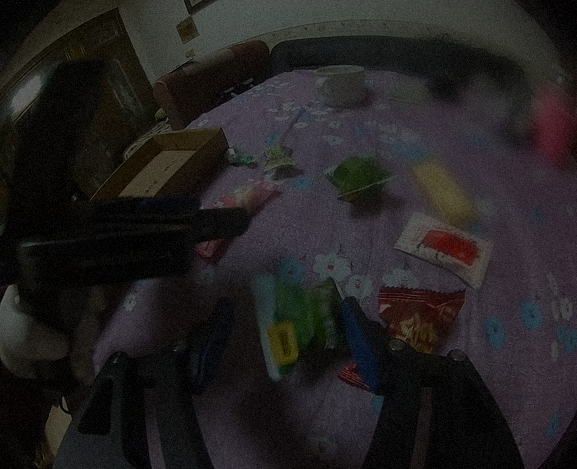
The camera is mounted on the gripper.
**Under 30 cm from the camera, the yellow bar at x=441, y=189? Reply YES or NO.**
YES

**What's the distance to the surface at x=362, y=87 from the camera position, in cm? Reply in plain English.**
That's 28.1 cm.

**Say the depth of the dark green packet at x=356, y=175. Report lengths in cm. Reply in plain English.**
Depth: 16.0 cm.

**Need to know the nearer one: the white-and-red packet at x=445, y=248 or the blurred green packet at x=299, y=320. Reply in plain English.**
The blurred green packet is closest.

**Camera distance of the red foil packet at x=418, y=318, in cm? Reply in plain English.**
Close to 9.8 cm.

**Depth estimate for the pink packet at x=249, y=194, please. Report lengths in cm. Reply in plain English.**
19.3 cm from the camera.

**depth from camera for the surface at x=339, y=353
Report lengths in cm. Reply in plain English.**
Close to 11.6 cm.

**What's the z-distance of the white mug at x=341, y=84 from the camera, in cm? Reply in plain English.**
Close to 26.9 cm.

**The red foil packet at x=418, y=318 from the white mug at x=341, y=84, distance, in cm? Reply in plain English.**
My estimate is 33.1 cm.

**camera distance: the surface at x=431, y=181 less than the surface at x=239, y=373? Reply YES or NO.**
NO

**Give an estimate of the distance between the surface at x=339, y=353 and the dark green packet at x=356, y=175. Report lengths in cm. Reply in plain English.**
Roughly 12.7 cm.

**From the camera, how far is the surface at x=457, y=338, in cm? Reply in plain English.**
9.8 cm.

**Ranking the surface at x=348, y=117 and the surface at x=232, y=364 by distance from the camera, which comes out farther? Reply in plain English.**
It would be the surface at x=348, y=117.

